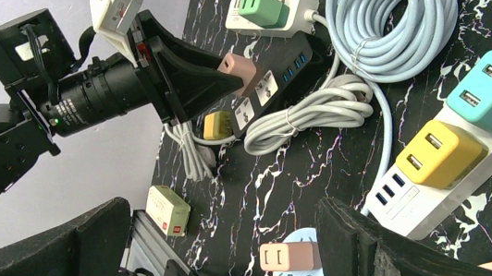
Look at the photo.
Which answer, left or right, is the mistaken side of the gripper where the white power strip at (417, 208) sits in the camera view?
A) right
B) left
B
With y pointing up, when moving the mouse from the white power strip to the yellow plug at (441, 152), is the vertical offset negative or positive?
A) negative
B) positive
B
